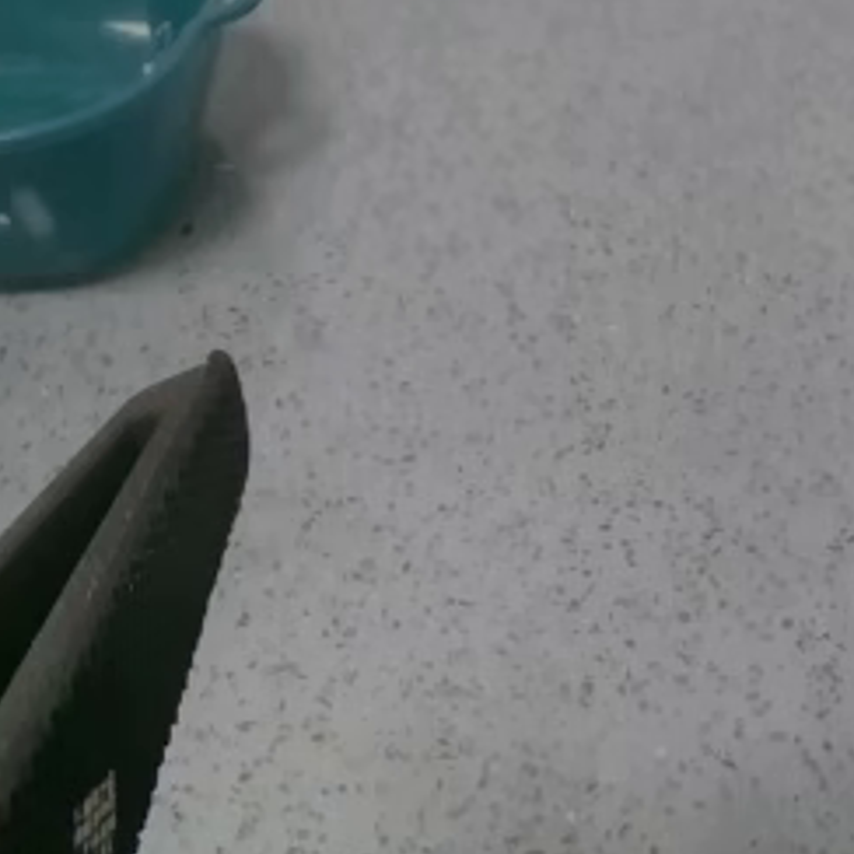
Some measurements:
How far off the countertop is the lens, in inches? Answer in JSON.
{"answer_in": 10.1}
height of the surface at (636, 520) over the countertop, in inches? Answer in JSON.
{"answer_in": 0.0}
